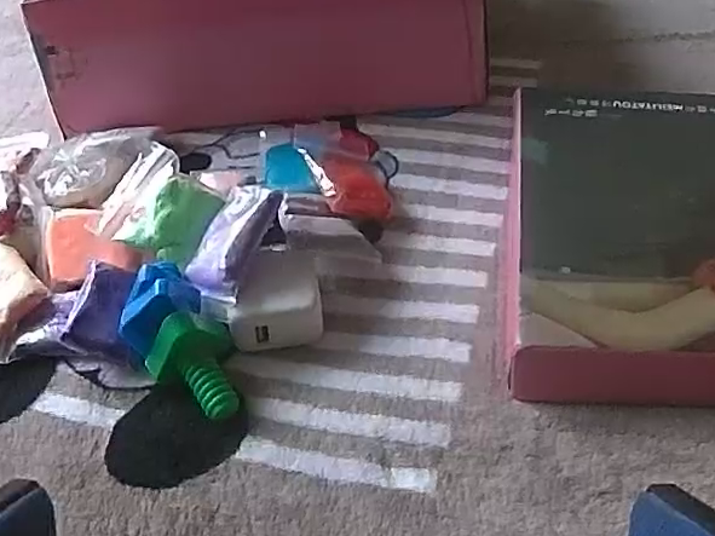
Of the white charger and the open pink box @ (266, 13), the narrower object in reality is the white charger.
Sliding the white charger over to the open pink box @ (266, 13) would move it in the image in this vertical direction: up.
